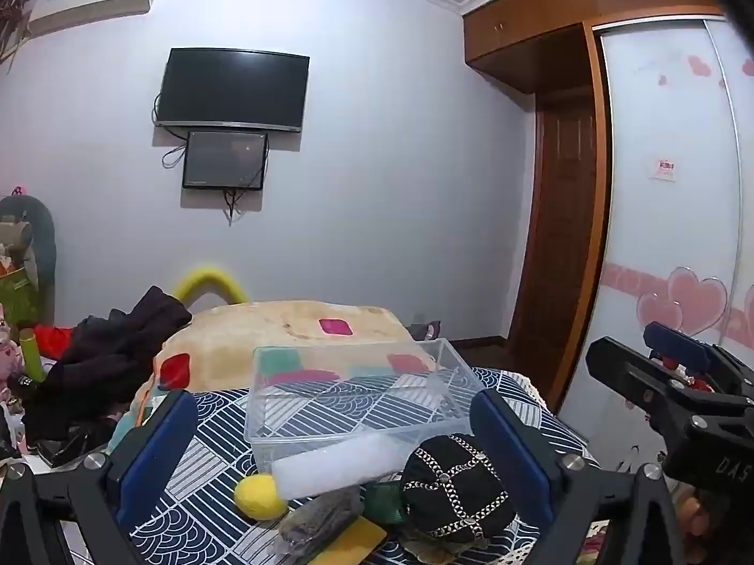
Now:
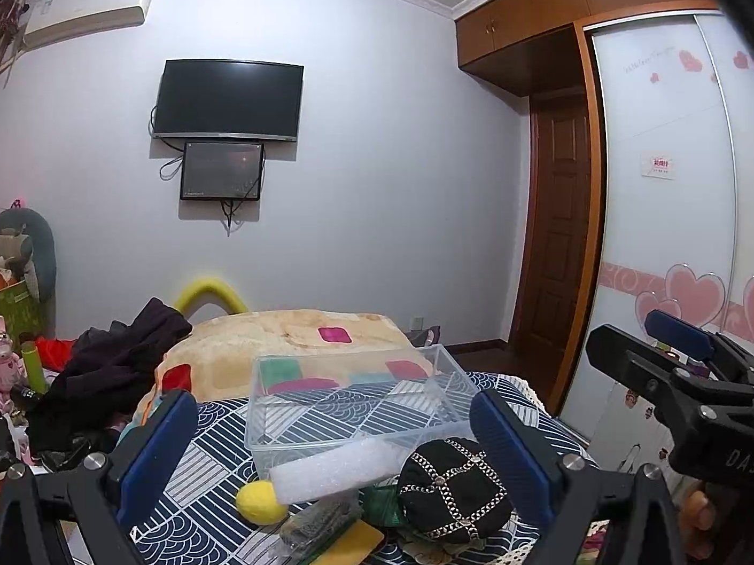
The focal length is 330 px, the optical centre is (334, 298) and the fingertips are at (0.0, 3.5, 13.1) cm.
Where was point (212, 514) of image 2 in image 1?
[209, 507]
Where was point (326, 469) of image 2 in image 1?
[328, 464]
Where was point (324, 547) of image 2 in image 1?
[325, 544]
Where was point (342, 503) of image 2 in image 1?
[343, 499]
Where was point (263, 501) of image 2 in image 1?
[262, 496]
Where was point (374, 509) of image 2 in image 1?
[375, 506]
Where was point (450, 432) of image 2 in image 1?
[453, 428]
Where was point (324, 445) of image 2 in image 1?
[326, 438]
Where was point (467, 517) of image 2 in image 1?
[471, 515]
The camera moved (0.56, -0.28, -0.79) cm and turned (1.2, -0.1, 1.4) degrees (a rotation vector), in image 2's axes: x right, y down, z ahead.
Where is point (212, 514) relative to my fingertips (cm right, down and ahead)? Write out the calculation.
Match in image 1: (209, 507)
Lens distortion: too large to triangulate
Depth by eye ≈ 25.4 cm
Right of the camera ≈ -11.9 cm
Down from the camera ≈ 21.0 cm
From the fingertips = (right, down, depth) − fingertips = (-11.9, 21.0, 25.4) − (0.0, 3.5, 13.1) = (-11.9, 17.5, 12.3) cm
Would the fingertips close on that exact spot? no
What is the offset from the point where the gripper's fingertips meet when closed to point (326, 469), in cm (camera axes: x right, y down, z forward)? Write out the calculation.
Match in image 1: (328, 464)
Lens distortion: too large to triangulate
Depth by eye ≈ 19.5 cm
Right of the camera ≈ -0.5 cm
Down from the camera ≈ 11.2 cm
From the fingertips = (right, down, depth) − fingertips = (-0.5, 11.2, 19.5) − (0.0, 3.5, 13.1) = (-0.5, 7.7, 6.4) cm
Would the fingertips close on that exact spot? no
